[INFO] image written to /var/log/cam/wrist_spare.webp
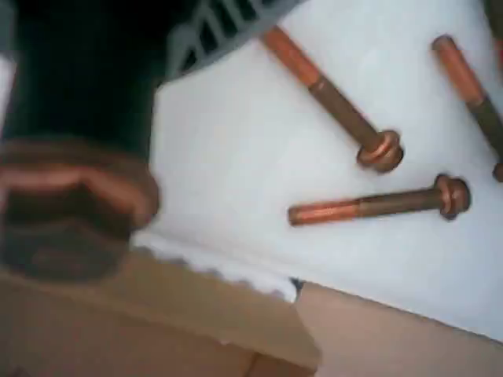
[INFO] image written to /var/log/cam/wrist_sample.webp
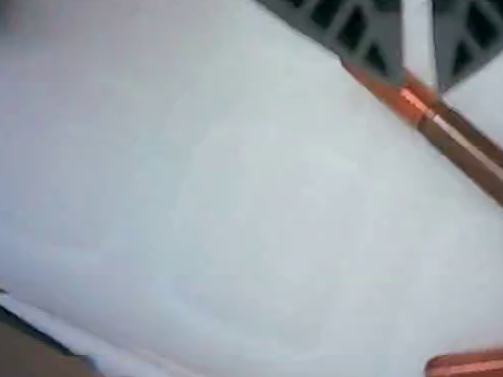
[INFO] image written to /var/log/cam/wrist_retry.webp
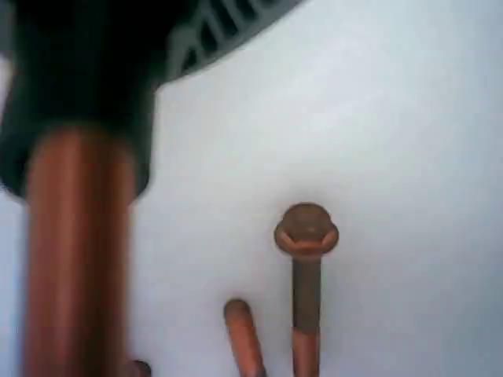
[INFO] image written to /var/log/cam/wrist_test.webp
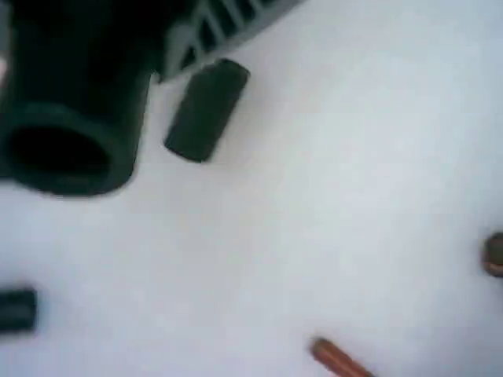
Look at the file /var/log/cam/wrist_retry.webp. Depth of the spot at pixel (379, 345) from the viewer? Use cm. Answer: 19.7 centimeters.
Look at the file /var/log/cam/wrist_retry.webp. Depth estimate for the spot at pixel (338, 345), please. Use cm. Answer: 19.7 centimeters.
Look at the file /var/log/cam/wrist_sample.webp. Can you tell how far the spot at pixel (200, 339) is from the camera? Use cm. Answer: 22.4 centimeters.
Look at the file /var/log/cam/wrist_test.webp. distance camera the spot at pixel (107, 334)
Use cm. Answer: 25.5 centimeters.
